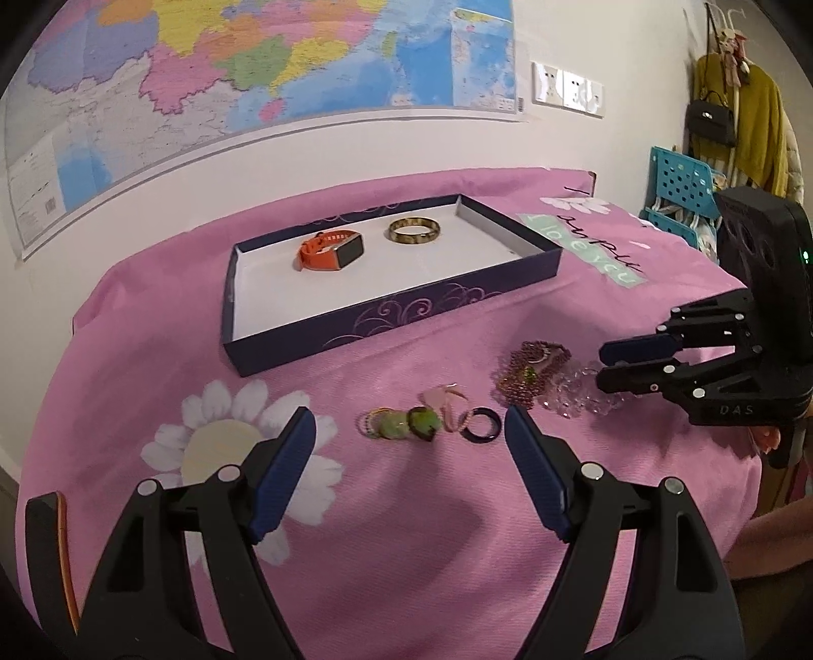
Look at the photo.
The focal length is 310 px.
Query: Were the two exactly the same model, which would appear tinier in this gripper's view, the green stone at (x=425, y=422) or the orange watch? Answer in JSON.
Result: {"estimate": "the orange watch"}
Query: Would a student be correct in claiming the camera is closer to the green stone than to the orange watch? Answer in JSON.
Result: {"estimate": "yes"}
